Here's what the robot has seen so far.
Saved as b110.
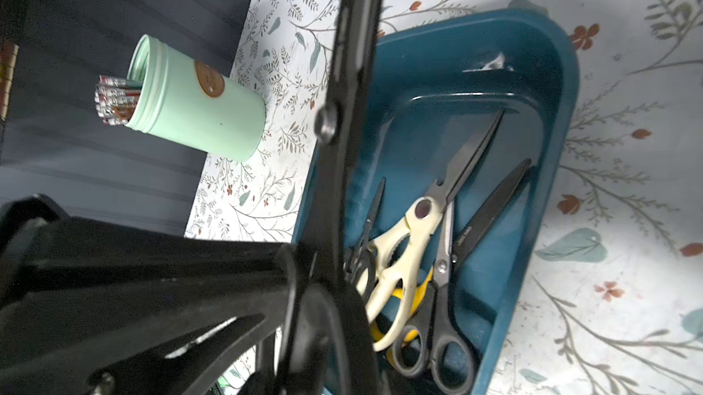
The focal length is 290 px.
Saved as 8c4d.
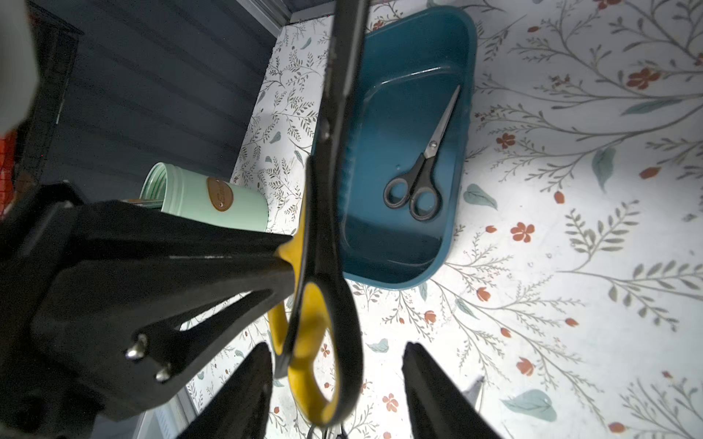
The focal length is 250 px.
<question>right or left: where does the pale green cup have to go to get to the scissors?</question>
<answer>Right.</answer>
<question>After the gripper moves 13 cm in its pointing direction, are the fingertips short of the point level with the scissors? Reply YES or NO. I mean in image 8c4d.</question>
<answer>YES.</answer>
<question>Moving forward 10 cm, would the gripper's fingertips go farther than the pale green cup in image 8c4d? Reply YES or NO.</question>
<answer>NO.</answer>
